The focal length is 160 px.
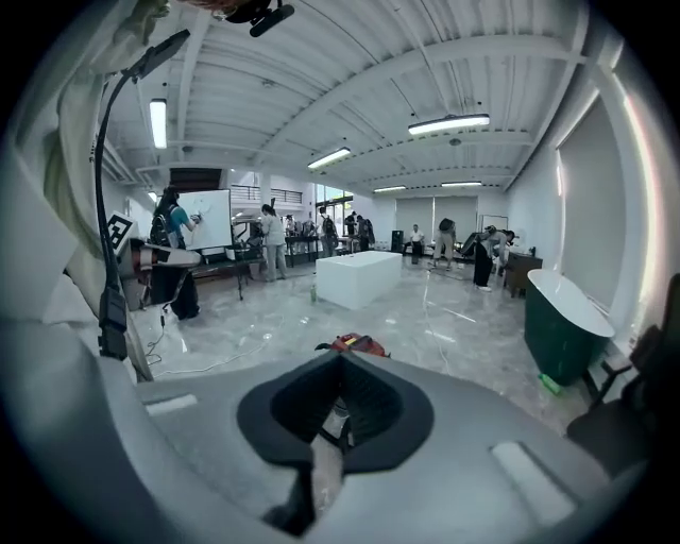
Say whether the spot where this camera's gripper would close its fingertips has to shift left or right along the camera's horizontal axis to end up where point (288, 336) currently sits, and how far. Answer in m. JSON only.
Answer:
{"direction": "left", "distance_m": 0.514}

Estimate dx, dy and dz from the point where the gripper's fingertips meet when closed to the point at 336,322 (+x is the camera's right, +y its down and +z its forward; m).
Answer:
(-0.060, 0.514, 1.591)

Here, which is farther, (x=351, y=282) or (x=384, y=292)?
(x=384, y=292)

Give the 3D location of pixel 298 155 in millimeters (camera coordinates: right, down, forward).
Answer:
(-1072, -2777, 3312)

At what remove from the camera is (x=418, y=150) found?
8.910 feet

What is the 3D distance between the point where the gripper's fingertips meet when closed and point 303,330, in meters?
1.581

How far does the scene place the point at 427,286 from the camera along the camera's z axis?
2.806m

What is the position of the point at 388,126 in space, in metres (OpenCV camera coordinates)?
(0.826, -2.589, 2.254)

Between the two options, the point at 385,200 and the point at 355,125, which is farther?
the point at 385,200

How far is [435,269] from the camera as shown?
409.0 cm

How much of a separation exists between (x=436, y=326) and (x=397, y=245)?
4.345 m

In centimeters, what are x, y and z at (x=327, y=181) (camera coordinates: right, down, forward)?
(-47.7, -291.2, 480.5)

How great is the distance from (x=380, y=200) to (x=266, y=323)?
526.5cm

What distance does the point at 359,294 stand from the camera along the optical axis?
1964 mm

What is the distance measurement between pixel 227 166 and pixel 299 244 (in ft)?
9.082

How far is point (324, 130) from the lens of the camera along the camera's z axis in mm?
2408

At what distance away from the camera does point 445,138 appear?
7.145 feet

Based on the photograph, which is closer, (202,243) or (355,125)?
(202,243)

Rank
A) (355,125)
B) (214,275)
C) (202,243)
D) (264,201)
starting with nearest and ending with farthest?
(202,243) → (355,125) → (214,275) → (264,201)

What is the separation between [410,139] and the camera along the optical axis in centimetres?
257.7

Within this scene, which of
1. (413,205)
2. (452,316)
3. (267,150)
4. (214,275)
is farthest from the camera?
(413,205)

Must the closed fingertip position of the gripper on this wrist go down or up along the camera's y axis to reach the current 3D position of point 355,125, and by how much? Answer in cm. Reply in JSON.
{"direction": "up", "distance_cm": 263.7}

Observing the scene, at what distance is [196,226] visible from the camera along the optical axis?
72.45 inches

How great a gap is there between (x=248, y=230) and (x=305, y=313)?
3.304 meters

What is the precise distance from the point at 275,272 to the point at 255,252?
4.644 feet

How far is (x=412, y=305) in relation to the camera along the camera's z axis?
205.6 centimetres

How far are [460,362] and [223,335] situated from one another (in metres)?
2.194
